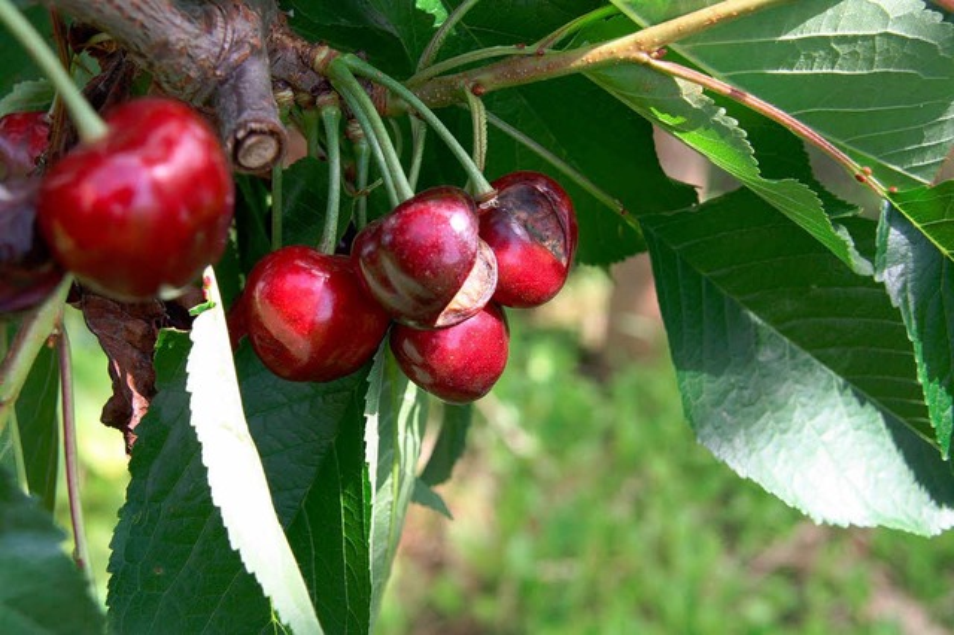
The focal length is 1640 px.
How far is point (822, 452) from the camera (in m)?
0.314
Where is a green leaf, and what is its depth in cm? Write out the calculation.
Position in the image: (722, 148)
Edge pixels: (611, 67), (868, 264)
Apparent size = √((868 − 611)² + (264 − 67)²) = 324 px
Physical size ≈ 5.4 cm
Depth = focal length × physical size ÷ apparent size = 1640 × 5.4 ÷ 324 = 27.3 cm
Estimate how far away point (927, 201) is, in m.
0.283
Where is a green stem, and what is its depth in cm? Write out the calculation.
Position in the image: (72, 452)
Edge pixels: (60, 324), (93, 589)
Apparent size = √((93 − 60)² + (589 − 324)²) = 267 px
Physical size ≈ 4.2 cm
Depth = focal length × physical size ÷ apparent size = 1640 × 4.2 ÷ 267 = 25.8 cm
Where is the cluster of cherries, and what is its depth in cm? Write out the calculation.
Position in the image: (418, 288)
Edge pixels: (251, 342), (576, 234)
Apparent size = √((576 − 251)² + (342 − 234)²) = 342 px
Physical size ≈ 5.5 cm
Depth = focal length × physical size ÷ apparent size = 1640 × 5.5 ÷ 342 = 26.4 cm
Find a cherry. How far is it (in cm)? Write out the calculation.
Position in the image: (140, 201)
Edge pixels: (79, 279), (204, 121)
Apparent size = √((204 − 79)² + (279 − 121)²) = 201 px
Physical size ≈ 2.4 cm
Depth = focal length × physical size ÷ apparent size = 1640 × 2.4 ÷ 201 = 19.6 cm
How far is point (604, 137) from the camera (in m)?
0.323
